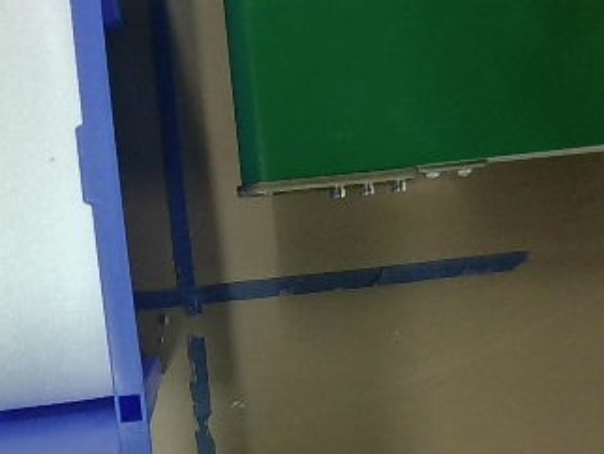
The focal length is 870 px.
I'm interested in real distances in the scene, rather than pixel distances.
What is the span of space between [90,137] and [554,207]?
26.0cm

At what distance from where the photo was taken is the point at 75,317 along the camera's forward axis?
42.1 centimetres

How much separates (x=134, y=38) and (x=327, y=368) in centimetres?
20.4

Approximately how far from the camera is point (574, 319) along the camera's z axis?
1.585 feet

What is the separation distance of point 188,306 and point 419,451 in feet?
0.48

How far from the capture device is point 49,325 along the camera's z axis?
16.50 inches

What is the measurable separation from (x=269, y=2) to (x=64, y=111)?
0.374ft

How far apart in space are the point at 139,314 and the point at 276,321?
0.242 feet

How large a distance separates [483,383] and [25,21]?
30.3cm

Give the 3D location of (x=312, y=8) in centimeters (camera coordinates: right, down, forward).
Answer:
(0.4, -9.8, 40.6)

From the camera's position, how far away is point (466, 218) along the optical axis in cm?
47.8

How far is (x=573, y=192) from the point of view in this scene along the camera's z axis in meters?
0.48

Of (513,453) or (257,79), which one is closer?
(257,79)

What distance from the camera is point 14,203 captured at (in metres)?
0.42

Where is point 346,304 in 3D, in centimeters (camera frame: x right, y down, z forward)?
(2.3, 4.2, 47.0)

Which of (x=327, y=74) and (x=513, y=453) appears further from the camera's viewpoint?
(x=513, y=453)

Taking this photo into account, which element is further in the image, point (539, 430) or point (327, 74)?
point (539, 430)

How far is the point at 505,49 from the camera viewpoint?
1.361 feet

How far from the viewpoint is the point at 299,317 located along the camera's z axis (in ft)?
1.53

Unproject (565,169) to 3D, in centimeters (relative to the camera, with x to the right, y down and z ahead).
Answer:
(13.8, -2.9, 48.4)

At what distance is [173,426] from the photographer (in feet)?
1.50
